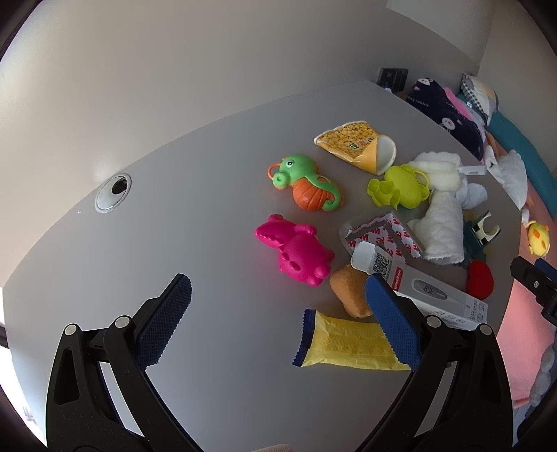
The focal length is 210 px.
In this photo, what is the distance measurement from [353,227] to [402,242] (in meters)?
0.058

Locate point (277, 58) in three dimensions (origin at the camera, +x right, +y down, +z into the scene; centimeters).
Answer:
(-0.3, -25.8, 27.0)

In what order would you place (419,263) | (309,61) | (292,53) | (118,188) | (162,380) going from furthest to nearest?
(309,61) > (292,53) > (118,188) > (419,263) > (162,380)

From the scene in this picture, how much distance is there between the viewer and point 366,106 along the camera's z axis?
0.343 metres

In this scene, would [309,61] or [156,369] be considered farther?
[309,61]

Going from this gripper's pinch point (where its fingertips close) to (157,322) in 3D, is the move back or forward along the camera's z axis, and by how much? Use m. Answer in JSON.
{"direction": "back", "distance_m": 0.061}

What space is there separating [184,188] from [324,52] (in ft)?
1.139

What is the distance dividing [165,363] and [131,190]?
20.5 cm

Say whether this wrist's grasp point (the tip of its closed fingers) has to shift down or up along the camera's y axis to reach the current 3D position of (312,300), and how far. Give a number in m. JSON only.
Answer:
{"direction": "down", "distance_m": 0.031}

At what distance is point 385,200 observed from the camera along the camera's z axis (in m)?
0.213

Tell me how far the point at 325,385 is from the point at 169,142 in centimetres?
34.5

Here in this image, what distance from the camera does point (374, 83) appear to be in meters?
0.447

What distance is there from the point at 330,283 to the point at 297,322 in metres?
0.042

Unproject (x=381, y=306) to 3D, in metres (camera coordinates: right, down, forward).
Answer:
(0.048, 0.040, 0.087)

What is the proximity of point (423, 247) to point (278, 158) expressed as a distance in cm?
18.8

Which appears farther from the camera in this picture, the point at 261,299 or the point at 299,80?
the point at 299,80

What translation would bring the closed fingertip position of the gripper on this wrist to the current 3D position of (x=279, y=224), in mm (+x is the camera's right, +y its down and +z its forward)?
(0, -33, 41)

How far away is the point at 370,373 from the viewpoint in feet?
0.439

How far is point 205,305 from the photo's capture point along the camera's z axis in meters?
0.163

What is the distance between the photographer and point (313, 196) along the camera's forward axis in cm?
19.8

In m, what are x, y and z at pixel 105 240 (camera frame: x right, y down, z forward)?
(-0.201, 0.022, 0.187)

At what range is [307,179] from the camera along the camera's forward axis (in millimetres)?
204

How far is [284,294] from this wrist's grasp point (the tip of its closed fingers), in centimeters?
4.8

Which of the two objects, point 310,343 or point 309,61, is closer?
point 310,343

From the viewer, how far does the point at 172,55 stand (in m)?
0.180

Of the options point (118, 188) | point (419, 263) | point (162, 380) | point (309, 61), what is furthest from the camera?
point (309, 61)

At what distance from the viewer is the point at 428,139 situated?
1.007 ft
